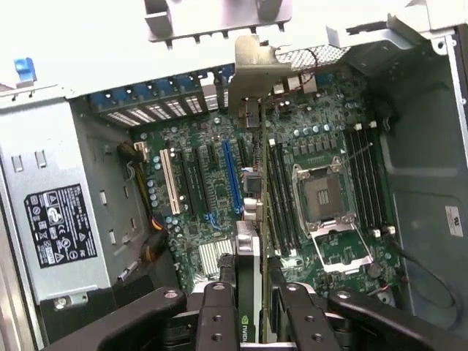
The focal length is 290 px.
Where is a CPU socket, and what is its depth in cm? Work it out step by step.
Location: (322, 213)
Endpoints: (313, 168), (345, 272)
Span in pixels = sqrt((345 - 313)^2 + (272 - 168)^2) = 109 px
True span ≈ 13.8 cm
Depth = focal length * true span / span in pixels = 290 * 13.8 / 109 = 36.7 cm
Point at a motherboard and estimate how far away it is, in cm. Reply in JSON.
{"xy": [327, 175], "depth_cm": 39.3}
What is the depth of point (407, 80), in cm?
31.3
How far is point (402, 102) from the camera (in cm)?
33.4
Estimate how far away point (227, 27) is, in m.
0.402
